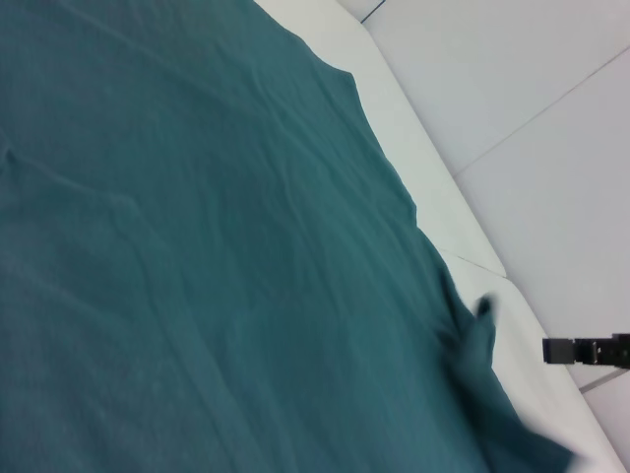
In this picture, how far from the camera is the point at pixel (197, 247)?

around 347 mm

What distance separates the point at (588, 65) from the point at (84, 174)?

around 785 mm

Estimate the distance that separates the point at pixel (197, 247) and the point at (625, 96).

around 717 mm

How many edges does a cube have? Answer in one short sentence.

A cube has twelve edges.

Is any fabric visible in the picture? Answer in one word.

Yes

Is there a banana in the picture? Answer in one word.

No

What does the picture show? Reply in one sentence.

A large piece of dark teal fabric with some soft creases lies over a white surface, with pale panels beyond it and a small dark object at the right edge.

